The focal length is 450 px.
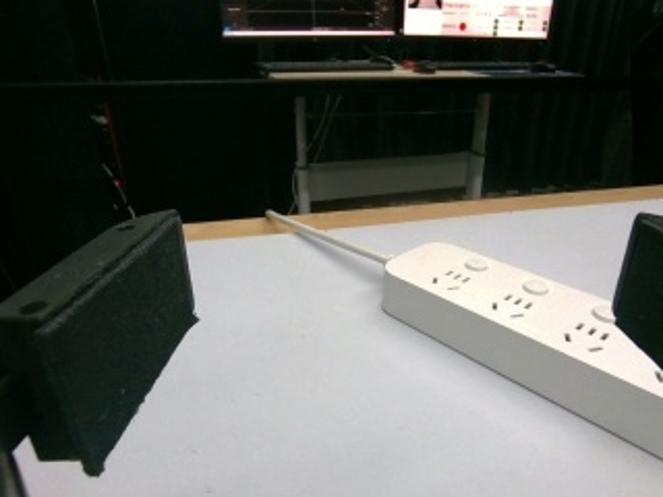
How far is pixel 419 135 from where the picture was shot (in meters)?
2.257

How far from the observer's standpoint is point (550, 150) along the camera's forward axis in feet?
8.595

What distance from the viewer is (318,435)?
21.3 centimetres

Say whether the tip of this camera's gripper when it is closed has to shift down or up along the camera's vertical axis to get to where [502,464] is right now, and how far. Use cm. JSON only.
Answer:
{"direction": "down", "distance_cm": 9.4}

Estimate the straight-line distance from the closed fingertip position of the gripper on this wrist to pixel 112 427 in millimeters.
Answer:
71

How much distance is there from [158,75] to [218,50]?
0.266 m

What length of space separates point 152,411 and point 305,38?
162.0cm

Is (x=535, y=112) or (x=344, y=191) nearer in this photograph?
(x=344, y=191)

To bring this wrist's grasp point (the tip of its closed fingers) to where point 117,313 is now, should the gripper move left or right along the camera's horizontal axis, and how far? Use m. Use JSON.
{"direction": "left", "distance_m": 0.050}

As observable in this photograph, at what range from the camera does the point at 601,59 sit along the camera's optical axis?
8.072 ft

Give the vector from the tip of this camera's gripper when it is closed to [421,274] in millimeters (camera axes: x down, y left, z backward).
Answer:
(15, -40, -181)

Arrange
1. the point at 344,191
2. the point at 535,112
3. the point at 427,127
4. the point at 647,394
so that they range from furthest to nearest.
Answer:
the point at 535,112
the point at 427,127
the point at 344,191
the point at 647,394

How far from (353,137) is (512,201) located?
5.713 feet

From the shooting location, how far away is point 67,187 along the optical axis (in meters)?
1.319

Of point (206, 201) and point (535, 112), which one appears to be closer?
point (206, 201)

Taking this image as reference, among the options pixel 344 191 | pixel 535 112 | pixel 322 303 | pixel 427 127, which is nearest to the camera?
pixel 322 303

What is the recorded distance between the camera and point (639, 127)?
5.049ft

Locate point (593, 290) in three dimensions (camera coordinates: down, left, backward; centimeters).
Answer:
(3.2, -19.8, -32.3)

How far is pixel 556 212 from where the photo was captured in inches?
18.93

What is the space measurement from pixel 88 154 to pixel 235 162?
68.7 cm

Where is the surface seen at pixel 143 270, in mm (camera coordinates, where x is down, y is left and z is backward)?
(4, 30, -76)

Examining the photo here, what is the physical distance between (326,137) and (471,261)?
6.562ft

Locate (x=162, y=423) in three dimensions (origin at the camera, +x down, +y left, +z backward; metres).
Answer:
(0.085, 0.081, -0.225)

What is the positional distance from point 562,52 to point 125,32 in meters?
2.185

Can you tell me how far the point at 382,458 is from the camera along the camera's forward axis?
200 millimetres

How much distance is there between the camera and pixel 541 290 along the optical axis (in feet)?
0.869

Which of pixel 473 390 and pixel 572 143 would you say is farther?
pixel 572 143
